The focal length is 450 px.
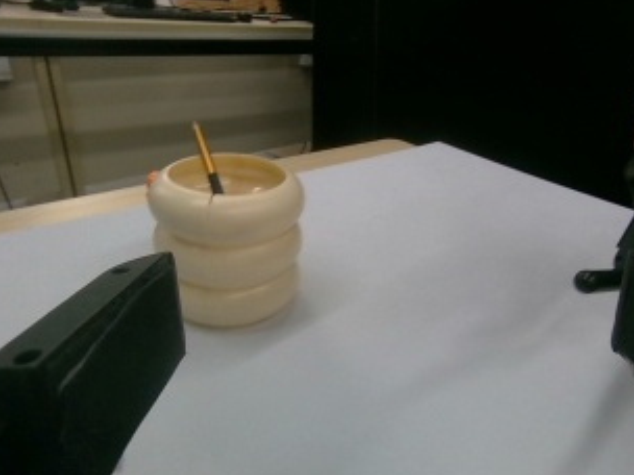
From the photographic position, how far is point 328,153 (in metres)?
0.738

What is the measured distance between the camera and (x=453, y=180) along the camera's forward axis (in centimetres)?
61.1

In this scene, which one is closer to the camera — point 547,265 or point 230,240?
point 230,240

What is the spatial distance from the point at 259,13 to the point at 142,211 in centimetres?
182.6

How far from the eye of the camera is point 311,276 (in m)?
0.385

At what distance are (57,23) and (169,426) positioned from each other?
1342mm

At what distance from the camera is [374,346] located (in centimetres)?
31.2

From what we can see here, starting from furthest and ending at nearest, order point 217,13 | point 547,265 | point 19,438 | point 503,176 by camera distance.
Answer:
point 217,13 > point 503,176 > point 547,265 > point 19,438

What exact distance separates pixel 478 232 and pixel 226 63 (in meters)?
1.444

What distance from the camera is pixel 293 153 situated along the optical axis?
6.884ft

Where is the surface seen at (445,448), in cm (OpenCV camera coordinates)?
(7.1, 11.7, 24.3)

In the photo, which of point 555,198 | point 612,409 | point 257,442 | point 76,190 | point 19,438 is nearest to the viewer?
point 19,438

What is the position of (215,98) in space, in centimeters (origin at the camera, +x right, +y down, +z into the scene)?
(-37.1, -51.5, 170.8)

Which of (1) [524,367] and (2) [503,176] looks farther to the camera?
(2) [503,176]

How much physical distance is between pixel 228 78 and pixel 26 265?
1470 mm

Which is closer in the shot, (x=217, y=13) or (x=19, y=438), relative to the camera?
(x=19, y=438)

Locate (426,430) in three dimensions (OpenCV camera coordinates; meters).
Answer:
(0.063, 0.110, 0.253)

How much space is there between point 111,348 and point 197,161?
28.0 cm

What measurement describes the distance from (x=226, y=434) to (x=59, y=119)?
1414 mm

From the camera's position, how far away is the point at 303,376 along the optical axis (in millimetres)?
286

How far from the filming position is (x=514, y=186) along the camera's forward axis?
1.982 ft

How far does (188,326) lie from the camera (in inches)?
12.65

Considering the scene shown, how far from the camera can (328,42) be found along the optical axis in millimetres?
1436
